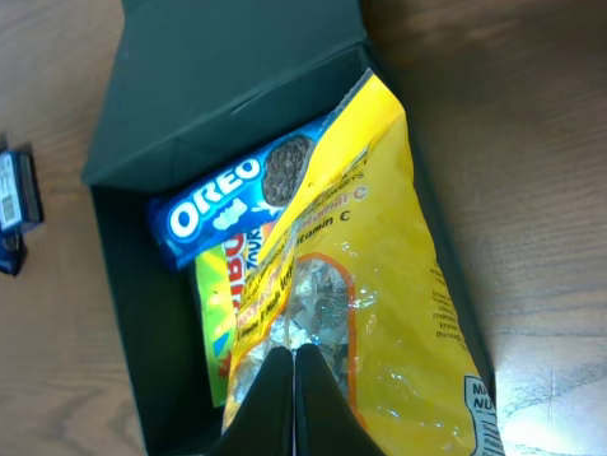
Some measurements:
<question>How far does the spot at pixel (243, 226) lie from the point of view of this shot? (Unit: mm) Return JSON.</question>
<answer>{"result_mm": 271}</answer>
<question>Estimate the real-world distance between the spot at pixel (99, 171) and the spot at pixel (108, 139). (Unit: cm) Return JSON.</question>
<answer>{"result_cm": 2.6}</answer>
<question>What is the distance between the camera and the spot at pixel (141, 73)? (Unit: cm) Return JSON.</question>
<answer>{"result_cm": 29.2}</answer>
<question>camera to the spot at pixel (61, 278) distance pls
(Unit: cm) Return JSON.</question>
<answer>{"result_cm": 39.4}</answer>
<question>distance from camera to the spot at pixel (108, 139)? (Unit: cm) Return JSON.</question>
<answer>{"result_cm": 27.2}</answer>
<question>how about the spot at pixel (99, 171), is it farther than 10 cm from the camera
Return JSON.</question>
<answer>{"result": true}</answer>
